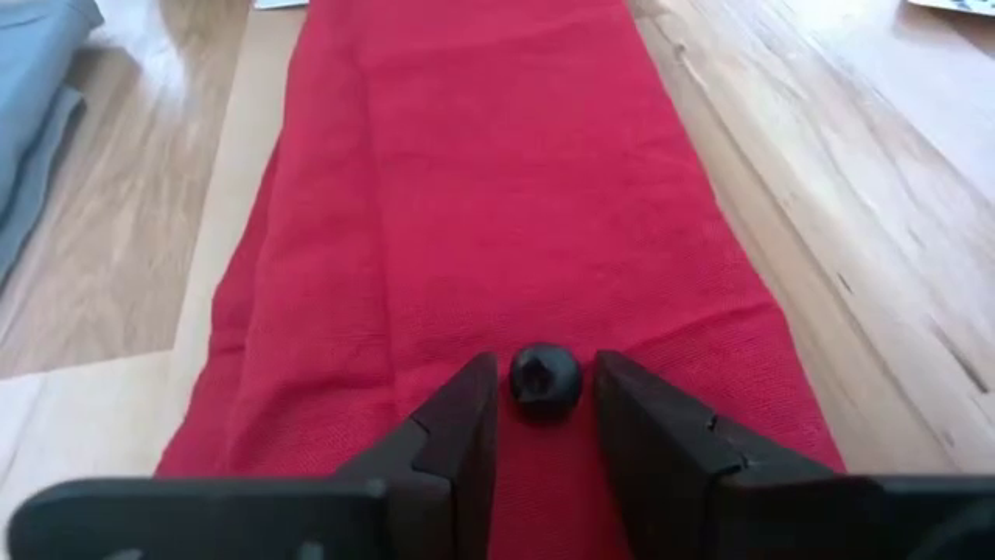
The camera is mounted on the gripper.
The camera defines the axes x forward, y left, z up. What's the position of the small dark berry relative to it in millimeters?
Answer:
104, -9, -20
